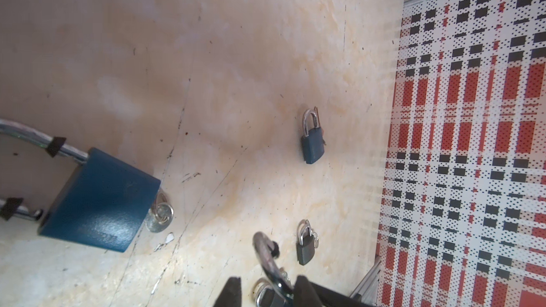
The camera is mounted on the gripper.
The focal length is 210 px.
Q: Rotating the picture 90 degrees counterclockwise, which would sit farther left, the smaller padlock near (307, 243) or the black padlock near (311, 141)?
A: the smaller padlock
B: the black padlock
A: B: the black padlock
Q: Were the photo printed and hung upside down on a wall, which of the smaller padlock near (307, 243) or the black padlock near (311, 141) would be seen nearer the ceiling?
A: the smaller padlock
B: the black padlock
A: A: the smaller padlock
